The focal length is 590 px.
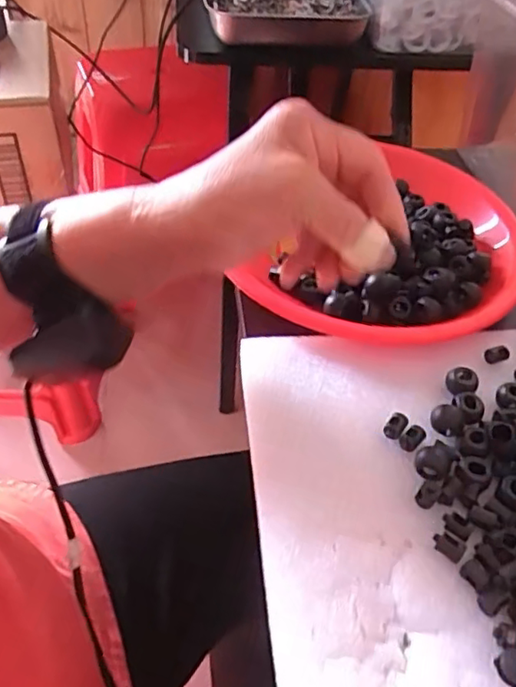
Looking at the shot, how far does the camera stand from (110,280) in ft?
1.074

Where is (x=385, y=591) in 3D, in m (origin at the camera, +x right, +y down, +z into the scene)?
(0.058, 0.112, 0.272)

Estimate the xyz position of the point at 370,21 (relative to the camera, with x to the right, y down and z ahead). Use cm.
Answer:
(13.0, -37.4, 66.5)

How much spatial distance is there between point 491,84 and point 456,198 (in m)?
0.455

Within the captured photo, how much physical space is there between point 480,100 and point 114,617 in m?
0.832

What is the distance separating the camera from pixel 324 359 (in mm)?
353

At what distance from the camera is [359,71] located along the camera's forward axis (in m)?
0.701

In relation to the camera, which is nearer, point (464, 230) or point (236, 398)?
point (464, 230)

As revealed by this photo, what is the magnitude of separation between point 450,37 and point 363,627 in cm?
68.7

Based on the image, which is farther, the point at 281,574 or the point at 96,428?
the point at 96,428

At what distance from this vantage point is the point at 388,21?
0.676 metres

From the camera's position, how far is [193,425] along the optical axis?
3.965 ft

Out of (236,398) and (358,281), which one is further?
(236,398)

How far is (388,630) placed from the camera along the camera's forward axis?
0.262m

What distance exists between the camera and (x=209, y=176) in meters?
0.283

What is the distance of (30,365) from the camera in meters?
0.339

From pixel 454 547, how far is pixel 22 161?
699mm

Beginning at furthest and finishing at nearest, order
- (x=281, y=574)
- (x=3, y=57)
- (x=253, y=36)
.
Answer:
(x=3, y=57)
(x=253, y=36)
(x=281, y=574)

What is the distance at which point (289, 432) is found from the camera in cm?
32.7

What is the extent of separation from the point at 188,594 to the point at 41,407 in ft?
2.300

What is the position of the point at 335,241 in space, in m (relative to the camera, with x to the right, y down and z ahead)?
(0.039, -0.051, 0.293)

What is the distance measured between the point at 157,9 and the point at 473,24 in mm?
958

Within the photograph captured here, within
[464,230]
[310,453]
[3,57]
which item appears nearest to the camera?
[310,453]
